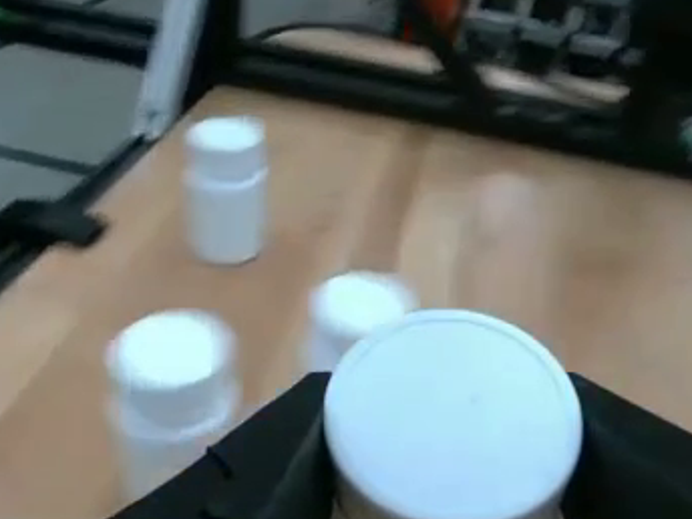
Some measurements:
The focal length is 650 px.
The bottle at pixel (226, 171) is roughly 4 cm across.
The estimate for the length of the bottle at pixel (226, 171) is 8 cm.
